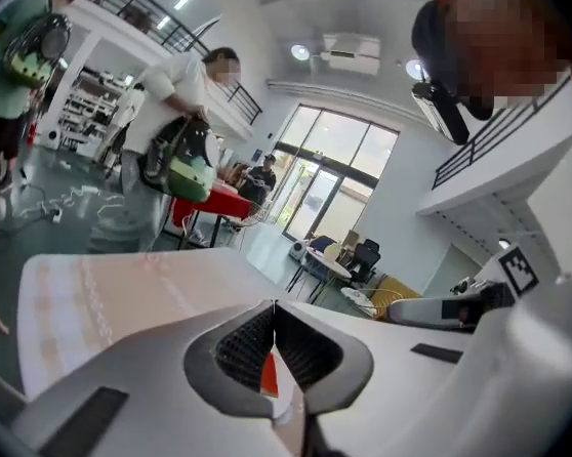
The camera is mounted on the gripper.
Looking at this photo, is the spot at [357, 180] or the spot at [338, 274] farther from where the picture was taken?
spot at [357, 180]
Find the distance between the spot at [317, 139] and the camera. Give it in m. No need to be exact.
4.4
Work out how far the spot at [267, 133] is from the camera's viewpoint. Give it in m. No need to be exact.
4.6
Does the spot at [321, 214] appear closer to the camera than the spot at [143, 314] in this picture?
no
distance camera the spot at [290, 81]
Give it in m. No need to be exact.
4.1
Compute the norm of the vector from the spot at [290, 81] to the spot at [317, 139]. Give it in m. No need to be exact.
2.5
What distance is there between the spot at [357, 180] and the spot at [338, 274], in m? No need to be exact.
3.5
